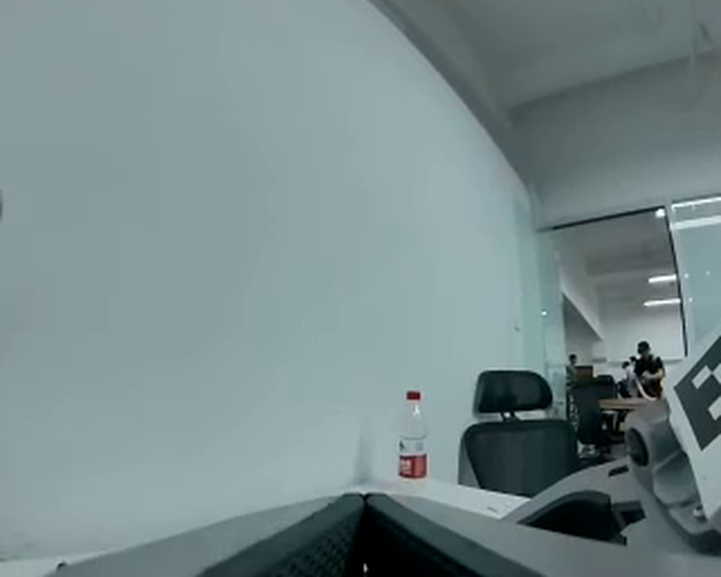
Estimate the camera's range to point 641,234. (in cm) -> Close to 244.6 centimeters.
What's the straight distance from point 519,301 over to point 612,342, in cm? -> Straight line: 285.0 centimeters.
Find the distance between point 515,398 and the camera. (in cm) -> Roughly 124.9 centimeters.
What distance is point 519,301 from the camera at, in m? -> Estimated at 1.814 meters.
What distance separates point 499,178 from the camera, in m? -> About 1.843 meters.
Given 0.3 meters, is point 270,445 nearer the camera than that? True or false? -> false
